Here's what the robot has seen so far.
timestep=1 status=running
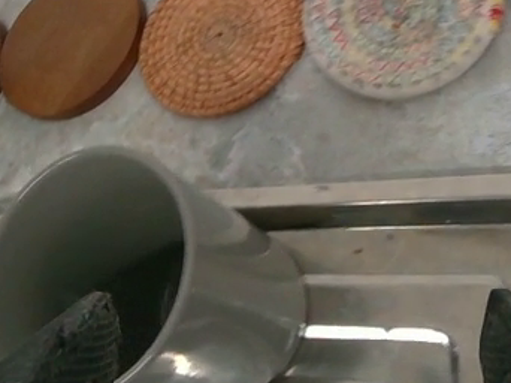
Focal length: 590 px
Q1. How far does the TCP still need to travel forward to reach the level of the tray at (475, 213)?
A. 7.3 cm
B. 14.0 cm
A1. B

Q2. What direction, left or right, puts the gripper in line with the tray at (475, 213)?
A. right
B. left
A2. A

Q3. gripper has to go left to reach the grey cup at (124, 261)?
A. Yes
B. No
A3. A

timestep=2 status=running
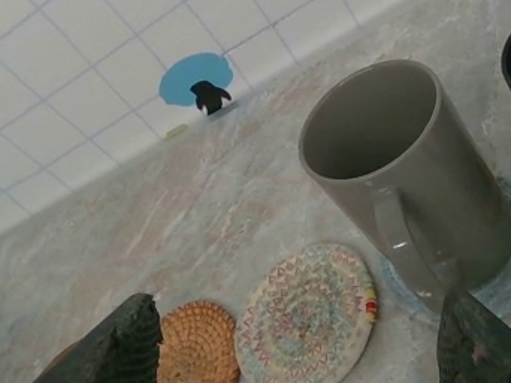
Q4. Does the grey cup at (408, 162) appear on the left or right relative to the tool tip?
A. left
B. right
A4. B

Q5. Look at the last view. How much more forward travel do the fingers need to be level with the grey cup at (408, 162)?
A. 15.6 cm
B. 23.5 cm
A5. A

